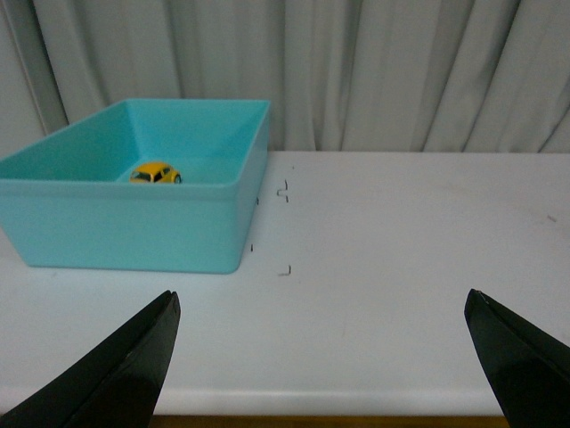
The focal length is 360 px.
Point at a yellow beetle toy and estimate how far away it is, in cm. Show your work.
Pixel: (155, 172)
Edge pixels: (132, 172), (179, 172)
Span in the image = 179 − 132 = 47 px
True span ≈ 6.7 cm
Distance = focal length × true span ÷ span in the image = 360 × 6.7 ÷ 47 = 51.3 cm
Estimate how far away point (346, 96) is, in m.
0.590
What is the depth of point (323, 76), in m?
0.567
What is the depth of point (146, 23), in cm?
51.9
